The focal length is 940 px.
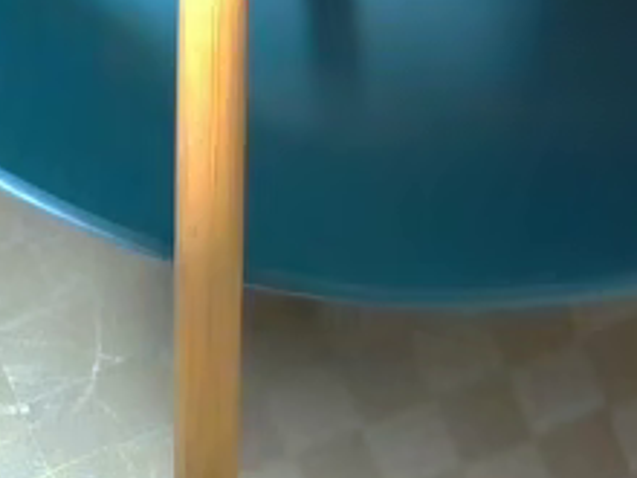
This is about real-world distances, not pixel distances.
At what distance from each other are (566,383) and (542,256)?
5.4cm

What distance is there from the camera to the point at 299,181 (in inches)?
5.02

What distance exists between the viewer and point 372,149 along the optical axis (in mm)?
142

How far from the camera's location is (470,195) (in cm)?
12.8

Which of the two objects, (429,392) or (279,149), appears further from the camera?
(429,392)

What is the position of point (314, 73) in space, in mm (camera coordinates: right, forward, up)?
(-1, 148, 25)

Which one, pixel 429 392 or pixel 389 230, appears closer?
pixel 389 230

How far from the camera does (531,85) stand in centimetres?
14.9

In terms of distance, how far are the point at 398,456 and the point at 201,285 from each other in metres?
0.08

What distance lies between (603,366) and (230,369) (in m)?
0.09

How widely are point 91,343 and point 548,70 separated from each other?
0.270 ft

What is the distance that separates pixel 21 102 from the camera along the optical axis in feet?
0.37

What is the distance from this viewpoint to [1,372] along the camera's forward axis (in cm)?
14.7

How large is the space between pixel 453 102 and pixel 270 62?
0.03 m

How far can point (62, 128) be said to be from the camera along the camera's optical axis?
0.11 m

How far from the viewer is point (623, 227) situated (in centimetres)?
11.5

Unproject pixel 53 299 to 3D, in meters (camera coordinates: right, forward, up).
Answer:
(-0.043, 0.148, -0.010)

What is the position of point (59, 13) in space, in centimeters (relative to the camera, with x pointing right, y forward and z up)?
(-3.9, 13.7, 3.3)

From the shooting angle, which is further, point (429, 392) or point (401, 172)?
point (429, 392)

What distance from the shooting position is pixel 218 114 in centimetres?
8.3
